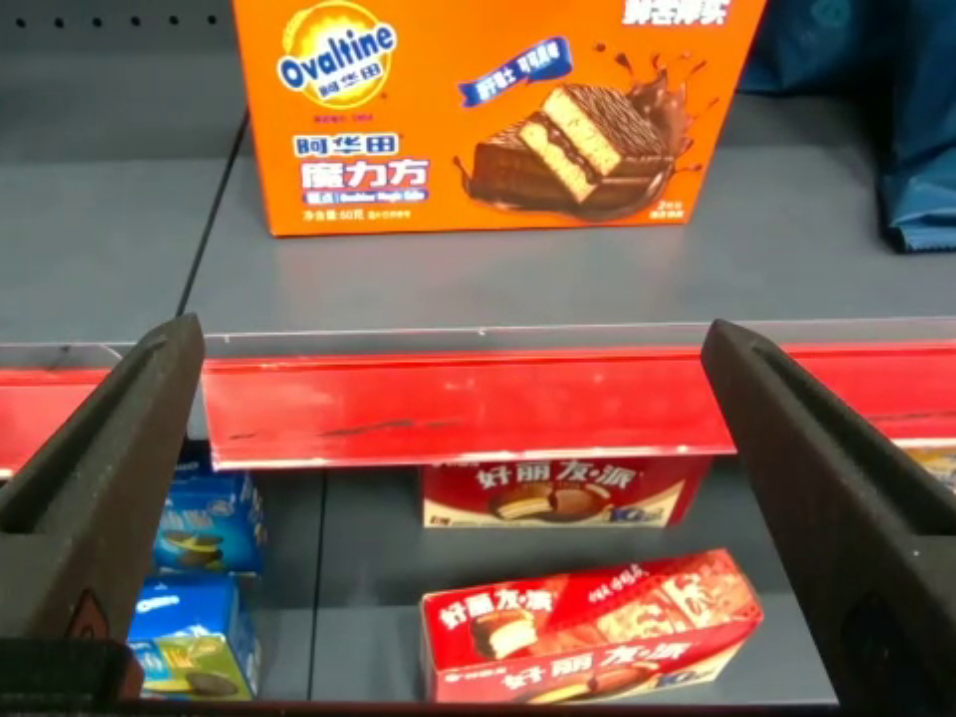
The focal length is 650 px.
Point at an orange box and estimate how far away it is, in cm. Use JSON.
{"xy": [486, 110], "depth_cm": 22.5}
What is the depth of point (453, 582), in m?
0.578
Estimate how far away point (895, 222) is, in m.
0.246
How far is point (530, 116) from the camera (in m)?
0.228
